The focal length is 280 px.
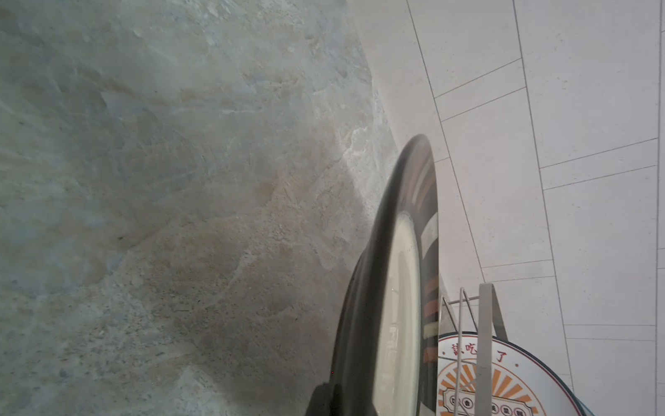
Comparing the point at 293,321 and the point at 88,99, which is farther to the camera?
the point at 293,321

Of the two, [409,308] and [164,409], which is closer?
[164,409]

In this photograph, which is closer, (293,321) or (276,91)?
(293,321)

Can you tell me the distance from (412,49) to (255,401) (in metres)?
0.485

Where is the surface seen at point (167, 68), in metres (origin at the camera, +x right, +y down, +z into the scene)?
(-0.097, -0.076, 0.175)

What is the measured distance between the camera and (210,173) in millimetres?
181

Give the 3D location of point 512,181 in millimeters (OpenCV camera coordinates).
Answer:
(310, -40, 482)

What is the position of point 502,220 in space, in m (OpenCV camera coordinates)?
(0.318, 0.024, 0.518)

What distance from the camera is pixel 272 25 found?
0.882 feet

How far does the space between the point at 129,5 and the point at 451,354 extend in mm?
413

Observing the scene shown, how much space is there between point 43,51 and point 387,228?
6.62 inches

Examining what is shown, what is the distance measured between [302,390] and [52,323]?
0.158 meters

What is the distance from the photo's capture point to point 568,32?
382 mm

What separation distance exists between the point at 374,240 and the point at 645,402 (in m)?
0.880

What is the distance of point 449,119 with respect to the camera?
1.581 ft

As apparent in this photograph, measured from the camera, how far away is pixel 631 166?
40.8cm

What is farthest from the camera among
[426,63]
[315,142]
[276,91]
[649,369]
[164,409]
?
[649,369]

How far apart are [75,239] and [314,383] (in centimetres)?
18.3

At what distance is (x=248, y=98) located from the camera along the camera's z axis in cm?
22.2

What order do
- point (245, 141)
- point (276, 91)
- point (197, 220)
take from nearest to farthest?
point (197, 220) < point (245, 141) < point (276, 91)

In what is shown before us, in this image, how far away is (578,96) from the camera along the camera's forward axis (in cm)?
40.3

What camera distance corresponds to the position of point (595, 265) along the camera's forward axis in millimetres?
482

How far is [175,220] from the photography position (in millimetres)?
158
